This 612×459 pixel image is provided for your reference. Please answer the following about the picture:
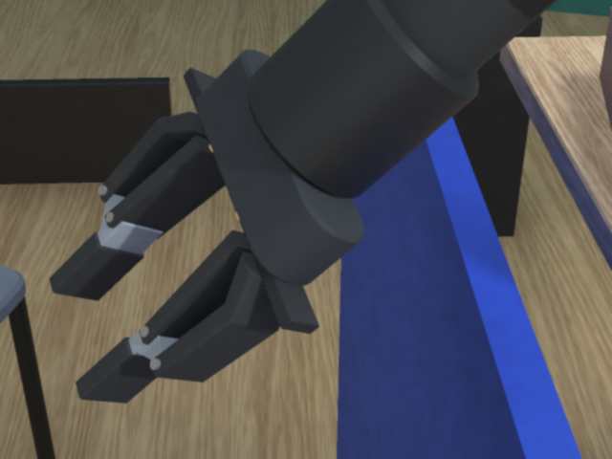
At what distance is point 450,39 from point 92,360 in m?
1.727

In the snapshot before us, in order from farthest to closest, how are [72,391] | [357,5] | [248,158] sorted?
1. [72,391]
2. [248,158]
3. [357,5]

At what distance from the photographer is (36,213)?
2425mm

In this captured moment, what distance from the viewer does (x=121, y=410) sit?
6.011 feet

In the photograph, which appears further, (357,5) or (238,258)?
(238,258)

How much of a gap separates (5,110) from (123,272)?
2.117m

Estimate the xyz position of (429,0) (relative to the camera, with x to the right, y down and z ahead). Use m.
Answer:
(0.040, -0.074, 0.318)

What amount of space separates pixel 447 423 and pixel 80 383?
197 millimetres

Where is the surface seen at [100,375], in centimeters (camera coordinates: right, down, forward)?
(-8.4, 6.0, 40.5)

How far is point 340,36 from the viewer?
0.328m

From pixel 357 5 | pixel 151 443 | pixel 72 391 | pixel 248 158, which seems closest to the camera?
pixel 357 5

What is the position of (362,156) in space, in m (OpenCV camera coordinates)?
(0.020, -0.025, 0.343)

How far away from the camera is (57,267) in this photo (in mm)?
2229

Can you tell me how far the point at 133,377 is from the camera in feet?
1.352

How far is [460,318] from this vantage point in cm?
46.8

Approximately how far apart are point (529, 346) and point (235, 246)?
13.0 centimetres

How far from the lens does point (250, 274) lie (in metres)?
0.359

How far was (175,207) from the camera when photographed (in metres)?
0.421

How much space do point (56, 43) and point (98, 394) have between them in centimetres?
313.0

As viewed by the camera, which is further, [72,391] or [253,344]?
[72,391]

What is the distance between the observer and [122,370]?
40.4 cm

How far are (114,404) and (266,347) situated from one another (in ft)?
1.069
